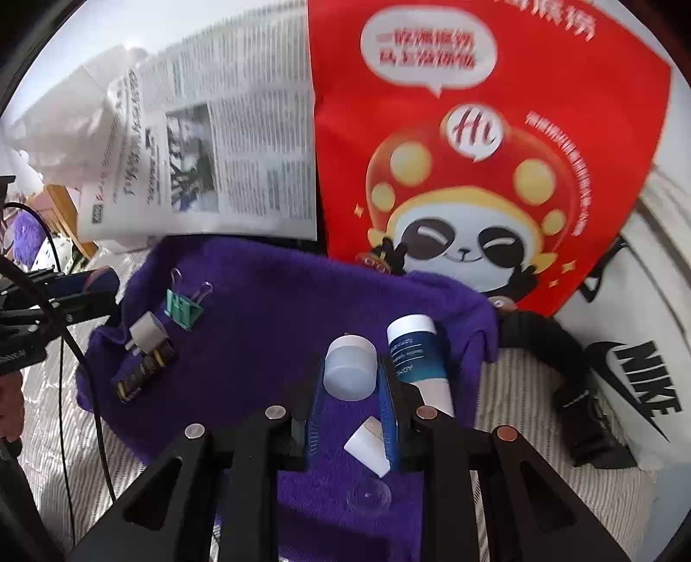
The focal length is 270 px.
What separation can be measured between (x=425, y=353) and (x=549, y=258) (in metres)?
0.12

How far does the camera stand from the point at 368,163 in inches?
6.26

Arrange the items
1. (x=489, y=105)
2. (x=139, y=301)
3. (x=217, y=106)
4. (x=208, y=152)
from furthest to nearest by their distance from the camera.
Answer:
(x=139, y=301) > (x=208, y=152) > (x=217, y=106) > (x=489, y=105)

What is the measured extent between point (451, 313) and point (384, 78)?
16.6 cm

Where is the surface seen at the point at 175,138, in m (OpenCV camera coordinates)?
(-0.162, -0.142, 0.173)

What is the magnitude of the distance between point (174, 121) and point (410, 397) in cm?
27.3

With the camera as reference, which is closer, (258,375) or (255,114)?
(255,114)

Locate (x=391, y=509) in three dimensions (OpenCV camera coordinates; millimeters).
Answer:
(26, 141, 130)

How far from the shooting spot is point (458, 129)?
12.2 centimetres

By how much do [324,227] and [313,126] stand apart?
8.6 centimetres

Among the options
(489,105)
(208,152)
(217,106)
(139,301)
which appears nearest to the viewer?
(489,105)

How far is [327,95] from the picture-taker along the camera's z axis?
132 millimetres

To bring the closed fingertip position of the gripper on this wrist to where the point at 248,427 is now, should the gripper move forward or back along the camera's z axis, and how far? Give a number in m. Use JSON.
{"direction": "back", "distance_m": 0.065}

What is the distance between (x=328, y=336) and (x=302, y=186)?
0.12 m

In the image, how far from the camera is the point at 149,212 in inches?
7.85

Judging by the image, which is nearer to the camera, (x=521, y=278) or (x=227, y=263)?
(x=521, y=278)

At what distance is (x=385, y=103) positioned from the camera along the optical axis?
12.6 cm

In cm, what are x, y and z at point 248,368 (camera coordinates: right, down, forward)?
(-8.2, 5.9, 19.3)

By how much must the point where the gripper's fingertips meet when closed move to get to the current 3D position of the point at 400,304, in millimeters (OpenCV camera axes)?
(37, -27, 76)

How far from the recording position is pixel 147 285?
219 millimetres

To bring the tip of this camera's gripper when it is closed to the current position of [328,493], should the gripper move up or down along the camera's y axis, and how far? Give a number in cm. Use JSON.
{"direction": "down", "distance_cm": 9.5}

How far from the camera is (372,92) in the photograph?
122mm

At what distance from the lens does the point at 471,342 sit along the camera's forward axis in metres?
0.17

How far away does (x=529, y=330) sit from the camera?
0.19m

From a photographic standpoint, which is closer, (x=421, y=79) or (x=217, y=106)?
(x=421, y=79)

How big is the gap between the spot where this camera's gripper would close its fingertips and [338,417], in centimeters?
6.7

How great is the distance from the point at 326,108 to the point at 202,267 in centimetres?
19.9
